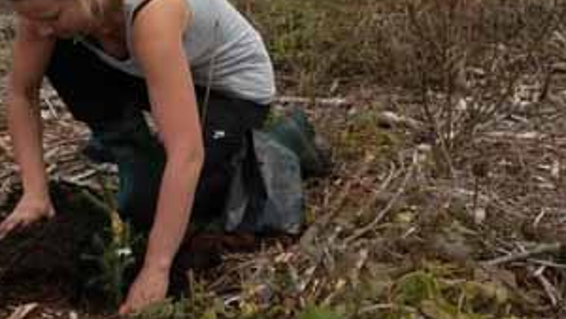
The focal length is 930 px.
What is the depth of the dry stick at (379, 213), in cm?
260.0
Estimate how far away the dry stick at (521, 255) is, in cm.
239.5
